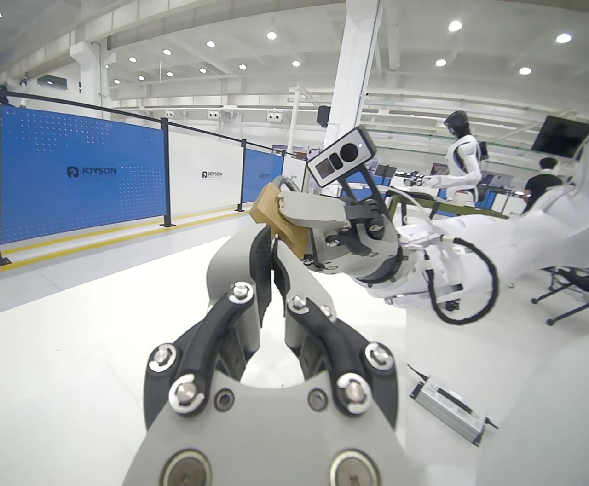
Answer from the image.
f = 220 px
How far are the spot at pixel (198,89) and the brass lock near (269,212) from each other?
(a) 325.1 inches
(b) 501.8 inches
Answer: (a)
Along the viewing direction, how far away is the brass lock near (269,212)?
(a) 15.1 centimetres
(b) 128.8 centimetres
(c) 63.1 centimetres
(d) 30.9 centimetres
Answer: (a)
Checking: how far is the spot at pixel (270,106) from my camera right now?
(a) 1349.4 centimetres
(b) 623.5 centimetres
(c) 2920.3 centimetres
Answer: (b)
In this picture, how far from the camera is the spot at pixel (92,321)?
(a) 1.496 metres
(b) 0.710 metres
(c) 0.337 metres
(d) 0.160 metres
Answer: (c)
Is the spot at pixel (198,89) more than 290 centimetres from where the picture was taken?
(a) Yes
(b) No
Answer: (a)
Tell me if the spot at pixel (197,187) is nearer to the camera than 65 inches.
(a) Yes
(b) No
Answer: (b)
